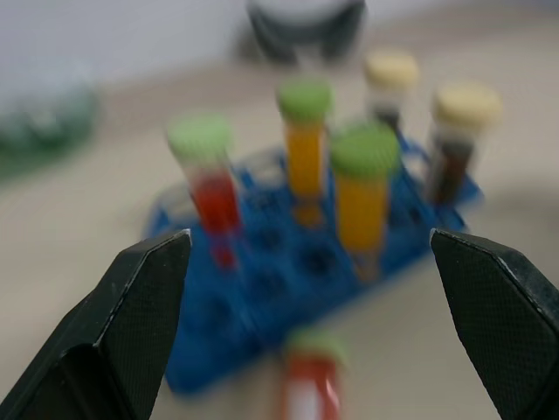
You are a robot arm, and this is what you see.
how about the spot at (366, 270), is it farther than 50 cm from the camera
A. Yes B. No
B

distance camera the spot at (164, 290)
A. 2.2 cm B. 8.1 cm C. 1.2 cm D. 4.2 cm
B

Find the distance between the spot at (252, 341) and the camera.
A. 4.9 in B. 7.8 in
B

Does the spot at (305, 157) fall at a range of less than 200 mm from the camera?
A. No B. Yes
A

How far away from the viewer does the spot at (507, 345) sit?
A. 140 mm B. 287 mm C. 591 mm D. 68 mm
D

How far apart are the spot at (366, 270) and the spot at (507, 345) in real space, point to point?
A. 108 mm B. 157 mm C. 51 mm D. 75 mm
B

